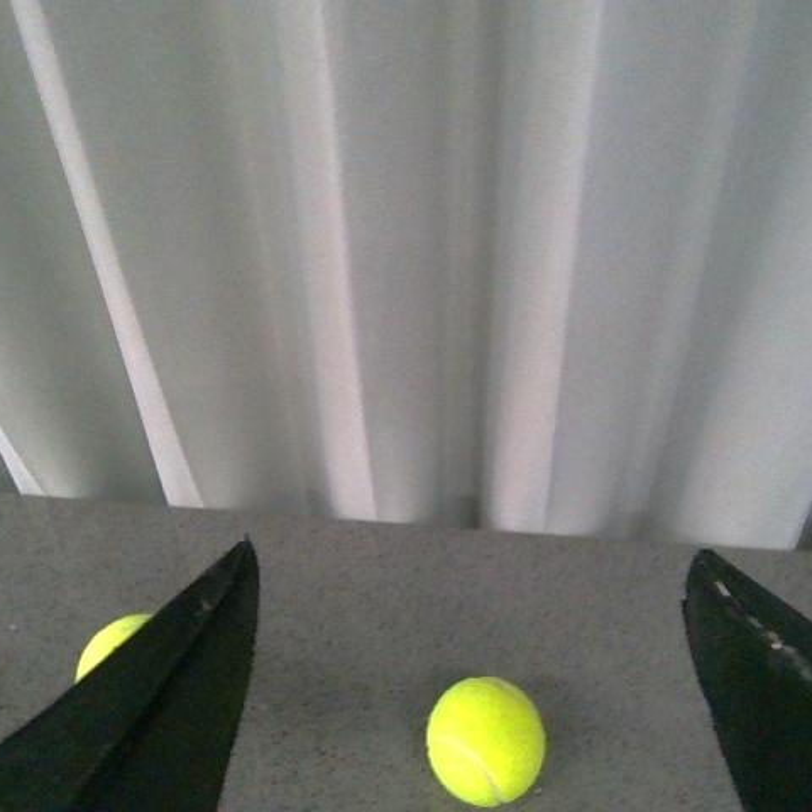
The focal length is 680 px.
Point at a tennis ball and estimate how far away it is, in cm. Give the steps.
Location: (486, 735)
Endpoints: (427, 741), (545, 741)
Size in the image = 545 − 427 = 118 px
Physical size ≈ 6.8 cm
Distance from the camera = focal length × physical size ÷ size in the image = 680 × 6.8 ÷ 118 = 39.2 cm
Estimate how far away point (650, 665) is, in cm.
46.2
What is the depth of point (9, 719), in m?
0.45
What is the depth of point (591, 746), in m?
0.42
